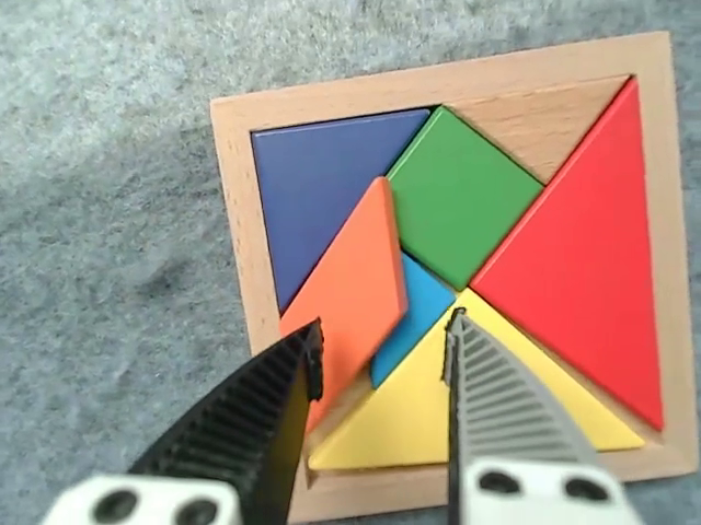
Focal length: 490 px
### What is the depth value of the surface at column 21, row 213? Roughly is fine. Reply in plain English.
That's 6 in.

### Let me know the depth of the surface at column 286, row 159. Roughly is fine. Reply in plain English.
Its depth is about 5 in.

### Find the distance between the wooden tray at column 231, row 218 and the camera. Roughly is fine. Reply in plain English.
5 in, roughly.

### depth from camera for the surface at column 590, row 295
Roughly is fine. Reply in plain English.
Approximately 5 in.

